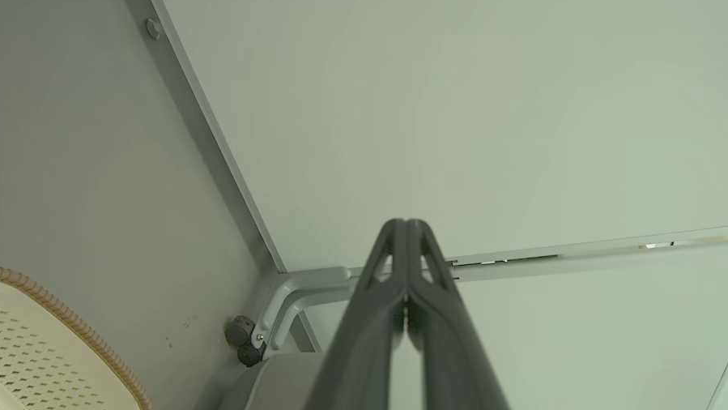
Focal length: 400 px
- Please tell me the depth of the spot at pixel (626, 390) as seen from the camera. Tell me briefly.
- 1.076 metres.
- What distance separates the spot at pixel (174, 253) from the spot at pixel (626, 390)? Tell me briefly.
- About 1.237 metres apart.
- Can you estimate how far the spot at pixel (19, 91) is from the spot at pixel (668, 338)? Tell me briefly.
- ~1.381 metres
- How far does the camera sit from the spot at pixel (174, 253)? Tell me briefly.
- Depth: 0.740 metres.
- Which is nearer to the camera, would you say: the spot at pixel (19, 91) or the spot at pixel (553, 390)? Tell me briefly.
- Should be the spot at pixel (19, 91).
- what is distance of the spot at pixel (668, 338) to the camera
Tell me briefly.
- Close to 0.950 metres.
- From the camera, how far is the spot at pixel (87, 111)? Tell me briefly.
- Estimated at 0.604 metres.
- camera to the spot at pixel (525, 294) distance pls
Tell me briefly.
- It's roughly 0.929 metres from the lens.
